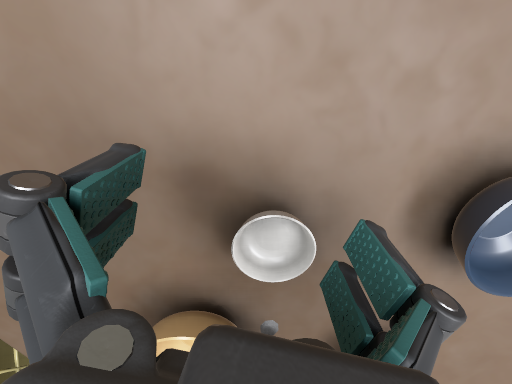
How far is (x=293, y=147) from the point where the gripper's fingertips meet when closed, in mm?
79

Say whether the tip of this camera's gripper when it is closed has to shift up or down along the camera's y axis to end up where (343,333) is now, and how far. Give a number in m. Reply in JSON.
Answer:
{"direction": "down", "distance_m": 0.049}

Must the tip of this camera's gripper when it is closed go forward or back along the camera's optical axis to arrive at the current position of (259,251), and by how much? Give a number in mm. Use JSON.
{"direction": "forward", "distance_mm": 83}

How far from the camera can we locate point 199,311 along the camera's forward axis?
0.786ft

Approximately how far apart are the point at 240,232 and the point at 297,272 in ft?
0.20

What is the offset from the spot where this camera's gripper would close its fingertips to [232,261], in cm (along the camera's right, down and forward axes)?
(-1.6, 4.7, 9.8)

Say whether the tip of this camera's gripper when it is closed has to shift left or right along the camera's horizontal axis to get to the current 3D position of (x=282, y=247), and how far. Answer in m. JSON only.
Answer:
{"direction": "right", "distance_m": 0.029}

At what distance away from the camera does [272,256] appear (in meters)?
0.22

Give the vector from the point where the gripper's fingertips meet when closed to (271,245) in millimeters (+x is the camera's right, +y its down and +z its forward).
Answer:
(20, 28, 81)

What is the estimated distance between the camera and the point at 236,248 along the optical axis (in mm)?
198

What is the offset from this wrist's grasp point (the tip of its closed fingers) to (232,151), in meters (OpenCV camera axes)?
(-0.011, -0.048, 0.051)

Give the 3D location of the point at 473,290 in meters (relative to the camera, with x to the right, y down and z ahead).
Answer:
(0.214, 0.097, 0.245)

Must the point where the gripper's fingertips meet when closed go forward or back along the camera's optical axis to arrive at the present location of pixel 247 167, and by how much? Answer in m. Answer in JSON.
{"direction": "forward", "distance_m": 0.057}

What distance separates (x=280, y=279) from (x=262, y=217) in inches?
2.48

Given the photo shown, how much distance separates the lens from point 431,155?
0.18m

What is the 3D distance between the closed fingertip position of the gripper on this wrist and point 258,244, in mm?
85

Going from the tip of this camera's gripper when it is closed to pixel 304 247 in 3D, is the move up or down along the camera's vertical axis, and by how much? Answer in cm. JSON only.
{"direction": "down", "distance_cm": 2.8}

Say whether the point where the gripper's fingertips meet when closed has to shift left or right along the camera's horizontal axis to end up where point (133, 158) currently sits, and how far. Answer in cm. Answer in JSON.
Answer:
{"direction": "left", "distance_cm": 4.6}

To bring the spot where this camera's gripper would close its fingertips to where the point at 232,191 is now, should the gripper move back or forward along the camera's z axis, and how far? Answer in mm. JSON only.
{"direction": "forward", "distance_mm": 66}

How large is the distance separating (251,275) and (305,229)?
61 millimetres
